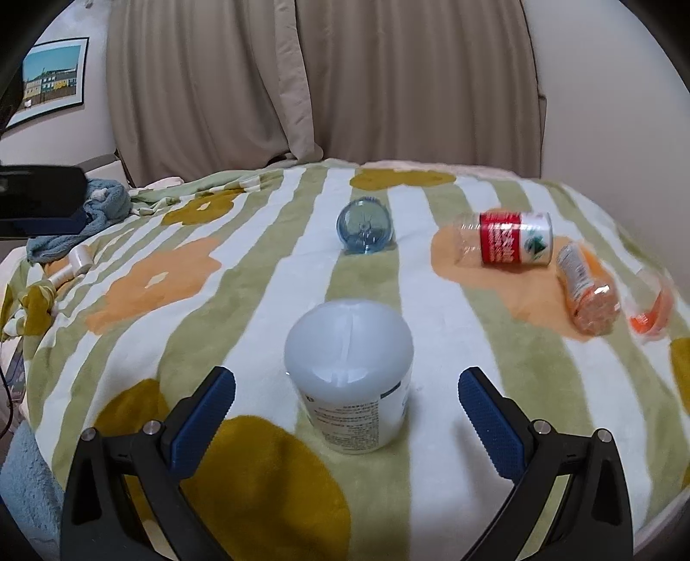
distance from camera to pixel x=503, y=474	60 millimeters.
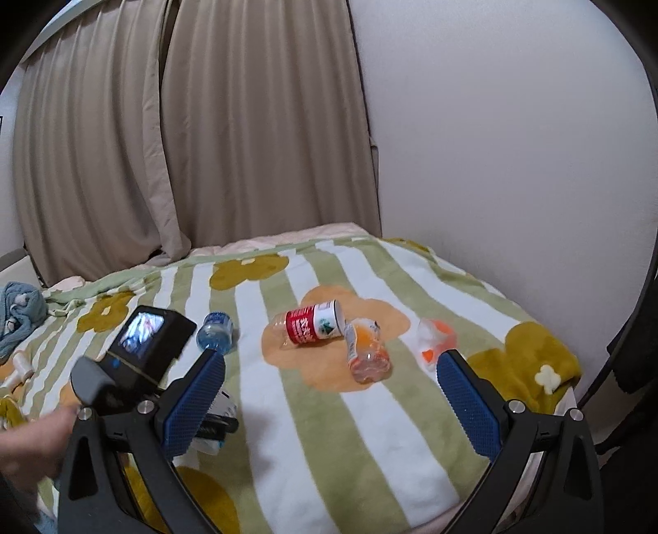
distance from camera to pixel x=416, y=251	642 millimeters.
